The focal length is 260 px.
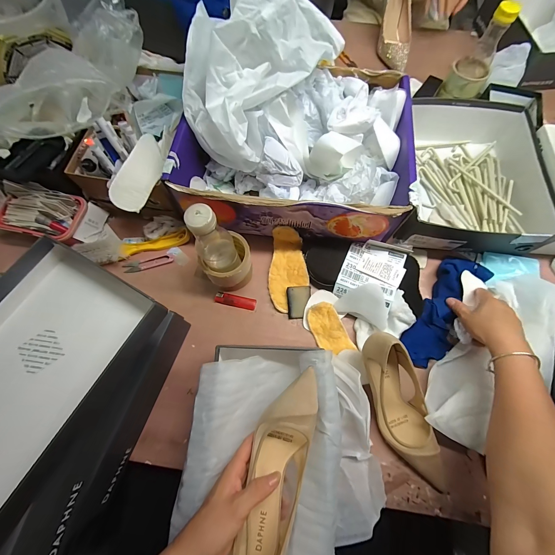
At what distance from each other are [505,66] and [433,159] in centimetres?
27.5

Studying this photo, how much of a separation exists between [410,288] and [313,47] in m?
0.423

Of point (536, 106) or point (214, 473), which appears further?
point (536, 106)

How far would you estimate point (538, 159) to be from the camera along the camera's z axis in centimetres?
50.3

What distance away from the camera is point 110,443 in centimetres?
34.7

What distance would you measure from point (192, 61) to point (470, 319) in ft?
1.999

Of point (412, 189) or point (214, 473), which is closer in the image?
point (214, 473)

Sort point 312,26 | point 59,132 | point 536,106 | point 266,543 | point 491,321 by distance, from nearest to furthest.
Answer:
point 266,543, point 491,321, point 312,26, point 59,132, point 536,106

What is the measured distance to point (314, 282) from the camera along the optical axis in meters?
0.505

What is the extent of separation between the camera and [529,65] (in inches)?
24.57

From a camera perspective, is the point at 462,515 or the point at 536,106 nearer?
the point at 462,515

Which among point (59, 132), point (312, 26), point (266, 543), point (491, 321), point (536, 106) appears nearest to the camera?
point (266, 543)

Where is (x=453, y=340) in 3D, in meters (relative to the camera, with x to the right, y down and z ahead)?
(0.317, 0.113, 0.474)

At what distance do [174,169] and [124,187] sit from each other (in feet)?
0.304

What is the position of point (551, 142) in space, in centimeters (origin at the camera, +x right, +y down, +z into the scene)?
(50.3, -24.7, 48.3)

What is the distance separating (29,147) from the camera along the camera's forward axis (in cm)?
45.8

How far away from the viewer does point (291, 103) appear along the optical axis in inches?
18.87

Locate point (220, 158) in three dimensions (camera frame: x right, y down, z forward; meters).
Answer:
(-0.111, -0.230, 0.511)

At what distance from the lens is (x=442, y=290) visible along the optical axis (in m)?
0.489

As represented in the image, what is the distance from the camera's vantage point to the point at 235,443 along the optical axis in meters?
0.359

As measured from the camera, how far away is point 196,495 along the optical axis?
32.4 cm

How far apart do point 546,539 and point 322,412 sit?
0.219 m

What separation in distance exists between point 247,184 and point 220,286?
224 mm
